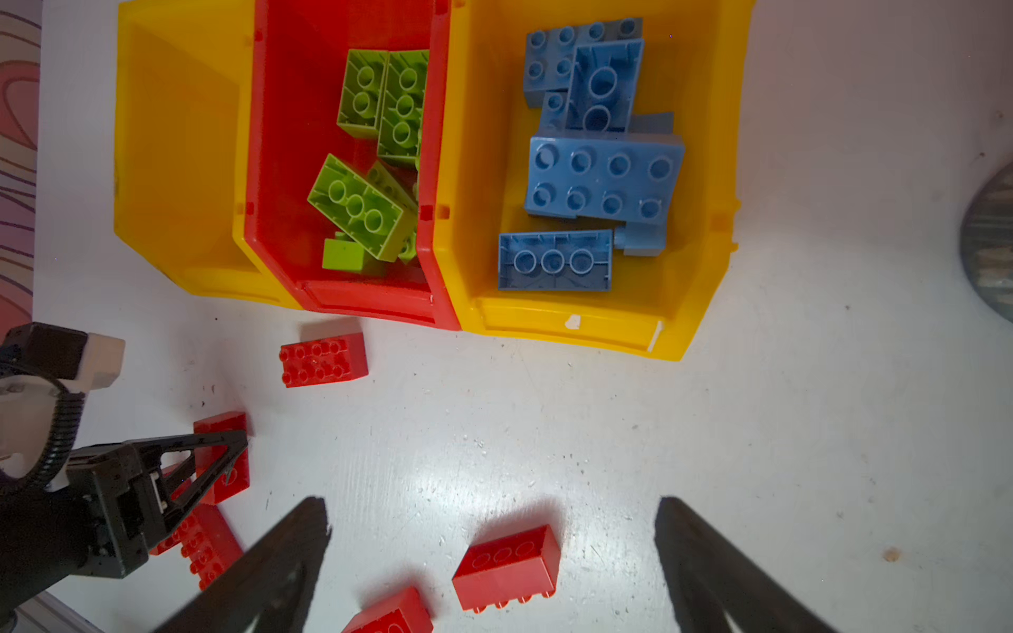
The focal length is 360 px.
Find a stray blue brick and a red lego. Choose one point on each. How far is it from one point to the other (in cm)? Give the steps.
Stray blue brick: pixel (564, 260), depth ≈ 20.3 cm
Red lego: pixel (508, 568), depth ≈ 21.2 cm
Difference in the image plane ≈ 17.4 cm
Depth difference = 21.2 - 20.3 = 0.9 cm
Total distance = √(difference in the image plane² + depth difference²) = √(17.4² + 0.9²) = 17.4 cm
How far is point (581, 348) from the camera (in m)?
0.23
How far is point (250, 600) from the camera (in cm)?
6.5
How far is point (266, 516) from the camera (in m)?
0.31
